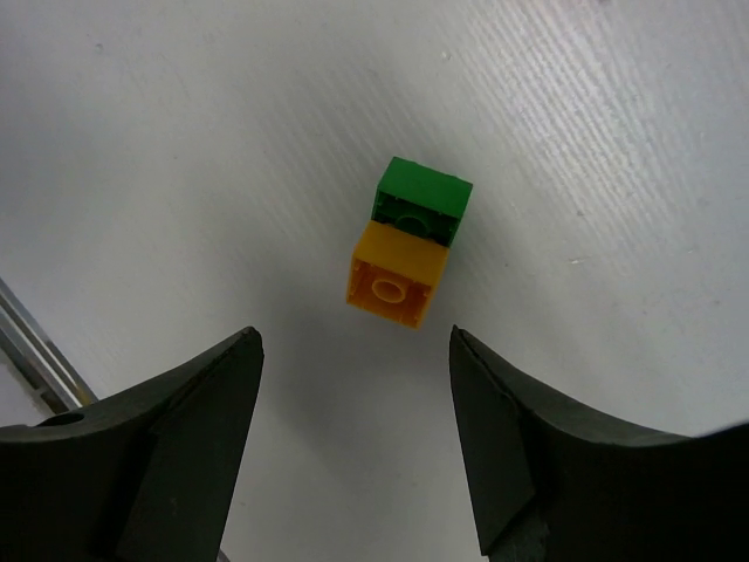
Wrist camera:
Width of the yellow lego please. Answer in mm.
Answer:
approximately 32 millimeters
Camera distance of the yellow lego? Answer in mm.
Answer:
approximately 162 millimeters
